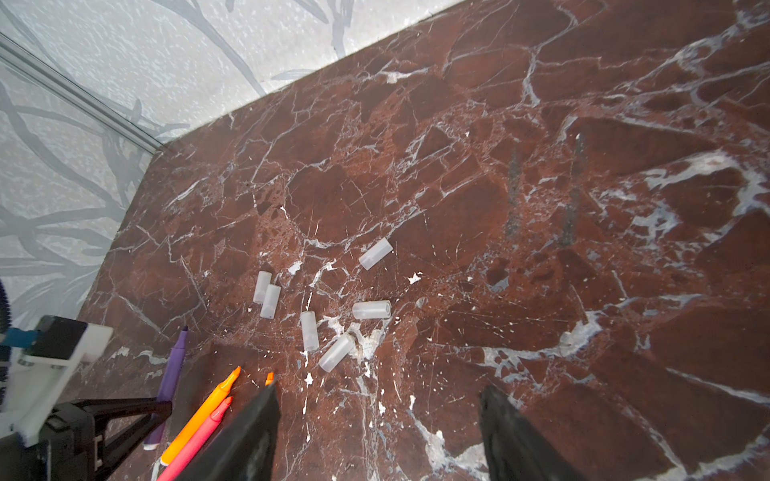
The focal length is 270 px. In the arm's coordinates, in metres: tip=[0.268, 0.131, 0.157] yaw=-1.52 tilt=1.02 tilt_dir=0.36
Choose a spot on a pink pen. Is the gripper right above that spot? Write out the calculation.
Pink pen: at (212, 421)
Where the gripper would land: (459, 397)
Gap right in the image ≈ -0.261 m
Gap up in the image ≈ -0.025 m
Image right, in the arm's axes = (cos(yaw), sin(yaw)) = (cos(-1.52), sin(-1.52)) = (0.051, -0.999)
Image up, in the arm's axes = (-sin(yaw), cos(yaw)) = (0.999, 0.051)
Move = gap right × image right + gap up × image up = -0.261 × (0.051, -0.999) + (-0.025) × (0.999, 0.051) = (-0.038, 0.259) m
Goal = tip + move = (0.268, 0.131) + (-0.038, 0.259) = (0.230, 0.390) m
Distance to move = √((-0.038)² + 0.259²) = 0.262 m
Lined up (within 0.02 m)? 0.262 ≥ 0.02, so no
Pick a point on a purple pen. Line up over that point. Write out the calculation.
Purple pen: at (172, 373)
Where the gripper would land: (459, 397)
Gap right in the image ≈ -0.318 m
Gap up in the image ≈ 0.019 m
Image right, in the arm's axes = (cos(yaw), sin(yaw)) = (cos(-1.52), sin(-1.52)) = (0.051, -0.999)
Image up, in the arm's axes = (-sin(yaw), cos(yaw)) = (0.999, 0.051)
Move = gap right × image right + gap up × image up = -0.318 × (0.051, -0.999) + 0.019 × (0.999, 0.051) = (0.003, 0.319) m
Goal = tip + move = (0.268, 0.131) + (0.003, 0.319) = (0.271, 0.450) m
Distance to move = √(0.003² + 0.319²) = 0.319 m
Lined up to begin with (within 0.02 m)? 0.319 ≥ 0.02, so no
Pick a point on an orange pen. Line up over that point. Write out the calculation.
Orange pen: at (220, 393)
Where the gripper would land: (459, 397)
Gap right in the image ≈ -0.258 m
Gap up in the image ≈ 0.000 m
Image right, in the arm's axes = (cos(yaw), sin(yaw)) = (cos(-1.52), sin(-1.52)) = (0.051, -0.999)
Image up, in the arm's axes = (-sin(yaw), cos(yaw)) = (0.999, 0.051)
Move = gap right × image right + gap up × image up = -0.258 × (0.051, -0.999) + 0.000 × (0.999, 0.051) = (-0.013, 0.258) m
Goal = tip + move = (0.268, 0.131) + (-0.013, 0.258) = (0.255, 0.389) m
Distance to move = √((-0.013)² + 0.258²) = 0.258 m
Lined up to begin with (within 0.02 m)? 0.258 ≥ 0.02, so no
